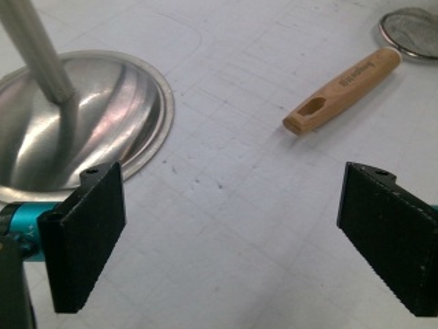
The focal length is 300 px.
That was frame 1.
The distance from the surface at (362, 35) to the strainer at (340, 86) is eleven centimetres.
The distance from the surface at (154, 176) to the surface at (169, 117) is five centimetres.
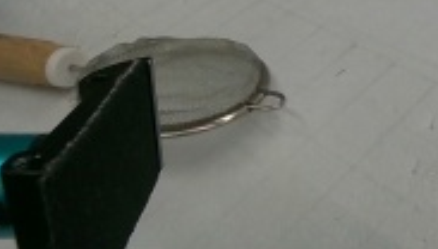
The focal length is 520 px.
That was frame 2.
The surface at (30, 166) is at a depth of seven centimetres.
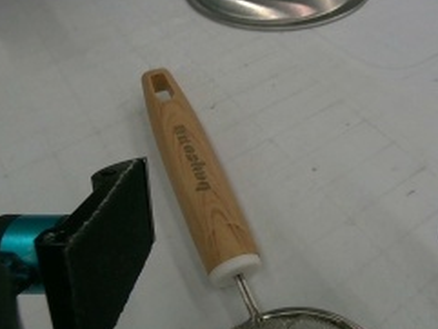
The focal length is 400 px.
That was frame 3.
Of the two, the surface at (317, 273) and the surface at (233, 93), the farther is the surface at (233, 93).
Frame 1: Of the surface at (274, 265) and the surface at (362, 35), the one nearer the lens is the surface at (274, 265).
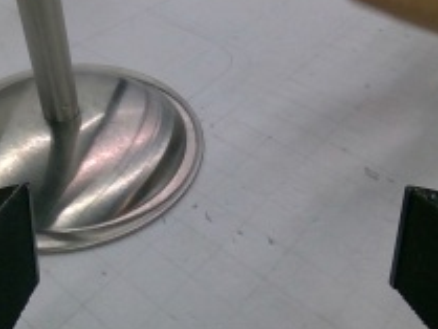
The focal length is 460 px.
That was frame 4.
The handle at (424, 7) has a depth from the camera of twenty-three centimetres.
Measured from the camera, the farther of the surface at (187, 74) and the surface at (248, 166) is the surface at (187, 74).
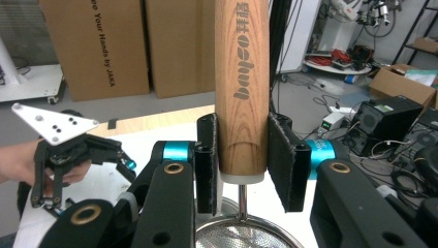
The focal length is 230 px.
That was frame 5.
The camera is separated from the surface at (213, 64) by two hundred ten centimetres.
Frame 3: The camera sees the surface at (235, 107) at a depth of twenty-two centimetres.
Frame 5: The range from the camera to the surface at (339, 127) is one hundred seventy-nine centimetres.
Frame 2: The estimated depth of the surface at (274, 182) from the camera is seventeen centimetres.
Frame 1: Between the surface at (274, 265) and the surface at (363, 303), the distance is four centimetres.
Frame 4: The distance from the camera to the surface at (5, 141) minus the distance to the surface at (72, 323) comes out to six centimetres.
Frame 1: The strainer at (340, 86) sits twenty centimetres from the camera.
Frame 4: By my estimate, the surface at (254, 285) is nineteen centimetres from the camera.
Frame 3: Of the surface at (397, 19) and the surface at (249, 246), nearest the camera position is the surface at (249, 246).
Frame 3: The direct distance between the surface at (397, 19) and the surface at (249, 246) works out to twenty centimetres.
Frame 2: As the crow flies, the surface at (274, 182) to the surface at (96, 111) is ten centimetres.
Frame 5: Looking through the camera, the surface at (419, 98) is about two hundred one centimetres away.
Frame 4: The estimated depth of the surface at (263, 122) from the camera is twenty-seven centimetres.
